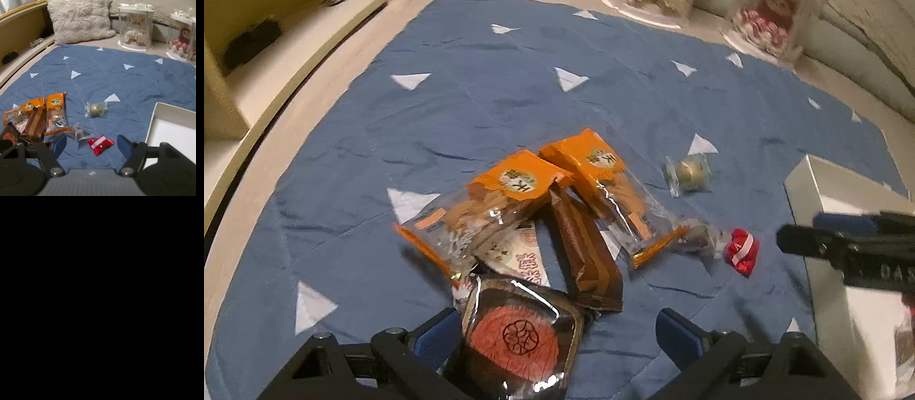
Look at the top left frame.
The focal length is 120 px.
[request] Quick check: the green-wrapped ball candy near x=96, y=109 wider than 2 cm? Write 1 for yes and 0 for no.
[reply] 1
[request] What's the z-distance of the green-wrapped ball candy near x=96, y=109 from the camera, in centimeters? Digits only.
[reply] 28.7
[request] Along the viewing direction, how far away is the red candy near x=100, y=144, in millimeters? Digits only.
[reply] 231
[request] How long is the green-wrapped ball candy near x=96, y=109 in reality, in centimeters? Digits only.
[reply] 5.9
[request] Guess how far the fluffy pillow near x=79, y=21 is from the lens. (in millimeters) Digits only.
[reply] 505
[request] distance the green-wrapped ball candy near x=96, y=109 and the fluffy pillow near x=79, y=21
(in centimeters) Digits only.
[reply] 52.4
